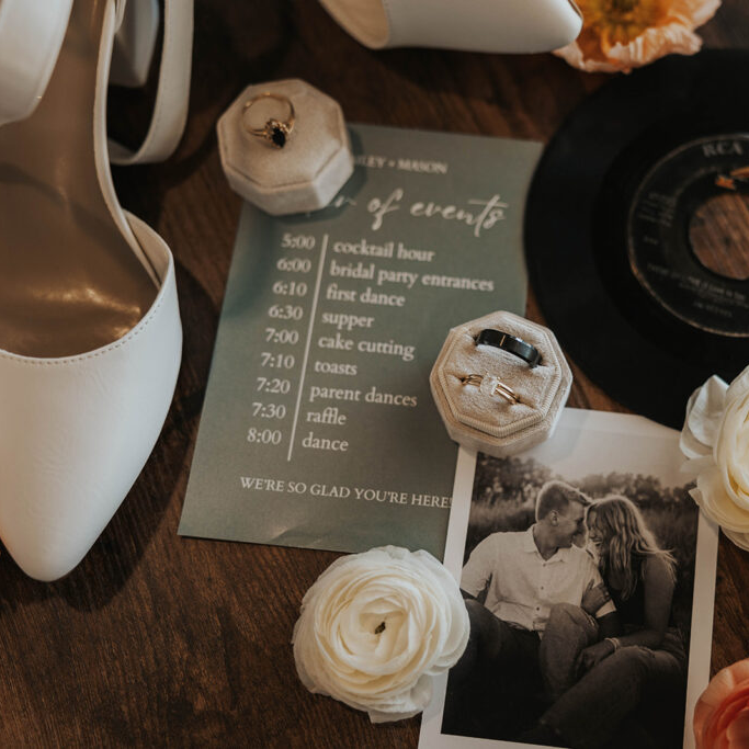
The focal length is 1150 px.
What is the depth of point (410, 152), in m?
0.482
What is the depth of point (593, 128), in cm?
47.9
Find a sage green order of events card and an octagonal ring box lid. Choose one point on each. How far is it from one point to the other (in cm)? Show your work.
Sage green order of events card: at (356, 347), depth ≈ 46.4 cm
Octagonal ring box lid: at (504, 369), depth ≈ 43.1 cm
Gap across the image ≈ 6.0 cm
Depth gap = 46.4 − 43.1 = 3.3 cm
Total distance = √(gap across the image² + depth gap²) = √(6.0² + 3.3²) = 6.8 cm
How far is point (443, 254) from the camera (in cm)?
47.2
